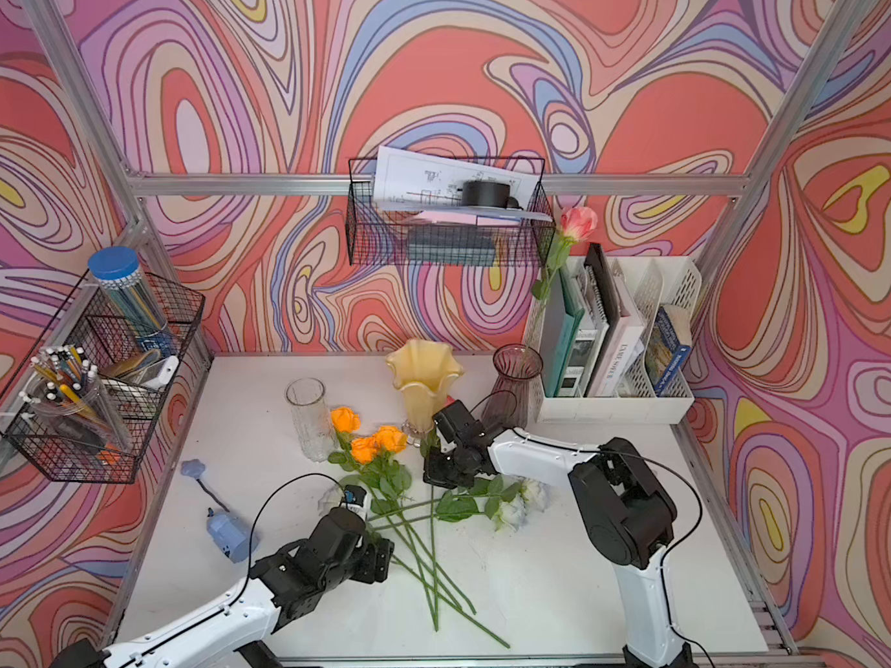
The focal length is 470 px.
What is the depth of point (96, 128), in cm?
81.1
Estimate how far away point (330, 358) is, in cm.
124.3
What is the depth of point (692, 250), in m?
1.045
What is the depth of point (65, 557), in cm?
77.6
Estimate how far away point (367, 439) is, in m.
1.009
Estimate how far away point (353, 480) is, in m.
0.978
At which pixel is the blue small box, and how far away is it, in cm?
(665, 356), 103.0 cm
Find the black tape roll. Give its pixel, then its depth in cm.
(493, 194), 83.7 cm
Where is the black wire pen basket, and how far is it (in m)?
(88, 404), 0.631 m
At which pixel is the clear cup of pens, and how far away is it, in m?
(64, 384), 0.575 m
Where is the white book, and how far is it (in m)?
(627, 336), 0.916 m
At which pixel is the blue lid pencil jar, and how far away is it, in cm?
(121, 269), 70.3 cm
